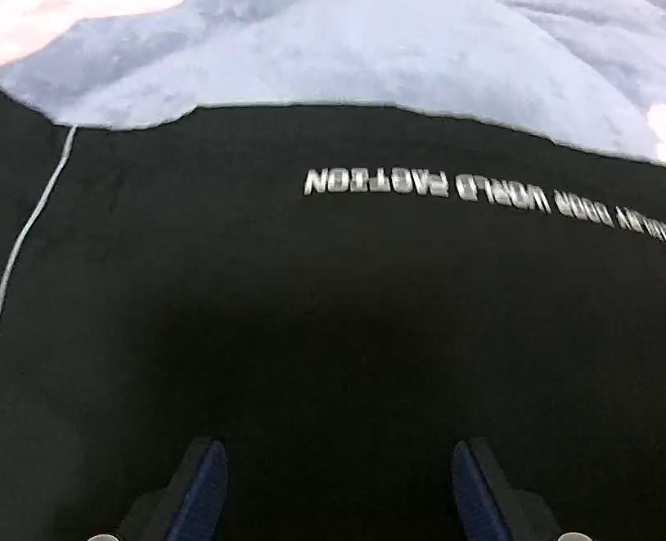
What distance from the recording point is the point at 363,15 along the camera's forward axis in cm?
32.5

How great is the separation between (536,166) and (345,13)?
0.205m

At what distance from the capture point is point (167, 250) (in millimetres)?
153

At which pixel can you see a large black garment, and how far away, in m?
(339,313), 0.143 m

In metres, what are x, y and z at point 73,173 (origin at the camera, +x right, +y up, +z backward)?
(-0.102, 0.039, -0.177)

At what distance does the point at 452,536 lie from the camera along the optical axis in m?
0.108

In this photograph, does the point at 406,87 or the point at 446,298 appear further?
the point at 406,87

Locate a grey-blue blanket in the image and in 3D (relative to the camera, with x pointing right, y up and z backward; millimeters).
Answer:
[355, 2], at (15, 197, -331)

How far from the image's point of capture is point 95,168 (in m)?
0.179

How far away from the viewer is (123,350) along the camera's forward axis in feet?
0.436

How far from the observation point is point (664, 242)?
18.2cm

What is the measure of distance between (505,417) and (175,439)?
3.50 inches

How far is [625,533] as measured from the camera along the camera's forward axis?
0.361 feet

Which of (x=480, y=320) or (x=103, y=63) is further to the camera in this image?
(x=103, y=63)

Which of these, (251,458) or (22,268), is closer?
(251,458)

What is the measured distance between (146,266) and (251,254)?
34 millimetres

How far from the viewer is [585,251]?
6.55 inches

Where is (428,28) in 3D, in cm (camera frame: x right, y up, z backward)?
(6.7, 17.5, -32.8)

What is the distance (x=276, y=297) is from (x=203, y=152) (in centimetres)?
7.2
